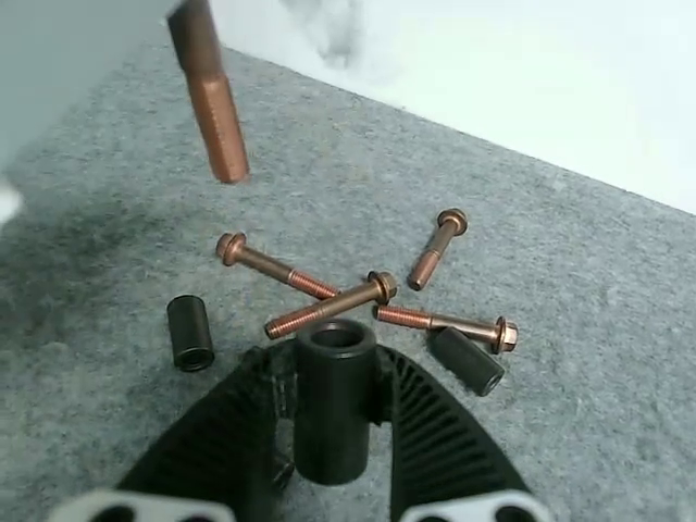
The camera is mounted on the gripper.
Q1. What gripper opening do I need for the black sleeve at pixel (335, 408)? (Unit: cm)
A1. 2

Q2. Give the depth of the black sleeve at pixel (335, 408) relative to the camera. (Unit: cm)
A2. 12

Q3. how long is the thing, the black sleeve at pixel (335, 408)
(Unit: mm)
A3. 41

